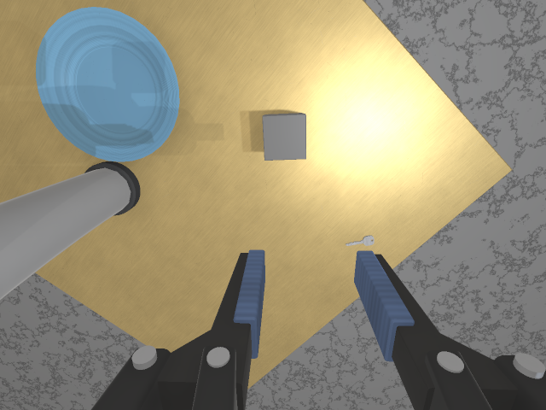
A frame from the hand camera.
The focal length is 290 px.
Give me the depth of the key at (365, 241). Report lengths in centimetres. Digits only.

50.9

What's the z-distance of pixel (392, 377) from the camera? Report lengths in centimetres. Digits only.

164.9

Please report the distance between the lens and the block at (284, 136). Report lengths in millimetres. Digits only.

381

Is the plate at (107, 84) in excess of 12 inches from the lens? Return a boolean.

true

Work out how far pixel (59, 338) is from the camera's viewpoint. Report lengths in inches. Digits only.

63.9

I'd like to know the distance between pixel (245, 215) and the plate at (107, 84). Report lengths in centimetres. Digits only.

29.2

